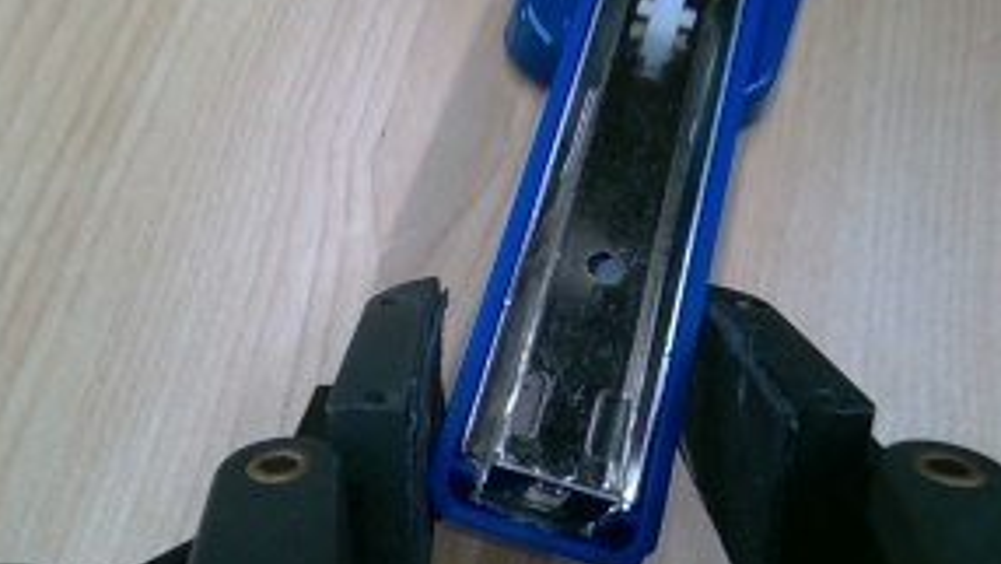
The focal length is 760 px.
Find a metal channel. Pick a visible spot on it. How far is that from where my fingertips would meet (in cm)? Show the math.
Where the fingertips would meet: at (554, 346), depth ≈ 11.2 cm
Metal channel: at (565, 411), depth ≈ 8.7 cm
Forward = object depth - fingertip depth = 8.7 - 11.2 = -2.5 cm
Right of the fingertips ≈ -0.1 cm
Down from the fingertips ≈ 0.7 cm
Distance = √(forward² + right² + down²) = √((-2.5)² + (-0.1)² + 0.7²) = 2.6 cm
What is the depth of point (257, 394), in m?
0.121
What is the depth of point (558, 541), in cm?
9.2
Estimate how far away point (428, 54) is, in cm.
14.1
